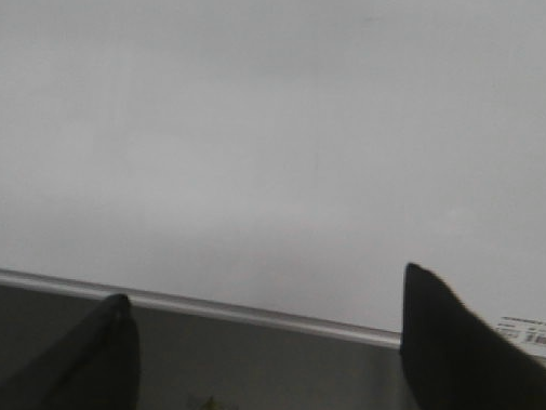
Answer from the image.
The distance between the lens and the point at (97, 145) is 35.4 centimeters.
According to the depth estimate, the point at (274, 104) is 32.0 centimeters from the camera.
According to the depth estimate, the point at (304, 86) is 31.1 centimeters from the camera.
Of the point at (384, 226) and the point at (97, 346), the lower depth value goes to the point at (97, 346).
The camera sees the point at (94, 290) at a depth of 43.9 centimeters.
